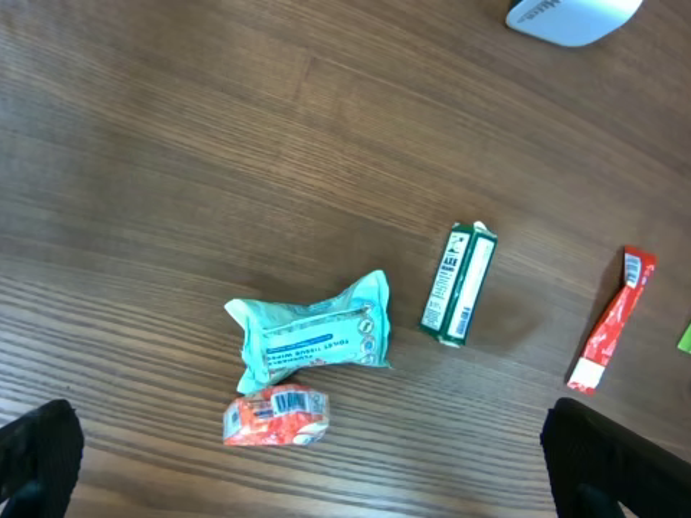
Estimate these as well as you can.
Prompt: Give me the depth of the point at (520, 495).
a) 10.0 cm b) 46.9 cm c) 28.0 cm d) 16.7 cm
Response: b)

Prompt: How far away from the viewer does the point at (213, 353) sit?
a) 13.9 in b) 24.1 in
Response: a)

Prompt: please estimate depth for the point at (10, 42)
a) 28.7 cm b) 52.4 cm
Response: a)

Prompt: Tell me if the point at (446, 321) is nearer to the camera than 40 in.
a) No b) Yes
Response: b)

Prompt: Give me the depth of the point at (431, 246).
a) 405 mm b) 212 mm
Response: a)

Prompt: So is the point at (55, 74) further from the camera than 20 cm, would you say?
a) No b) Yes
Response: b)

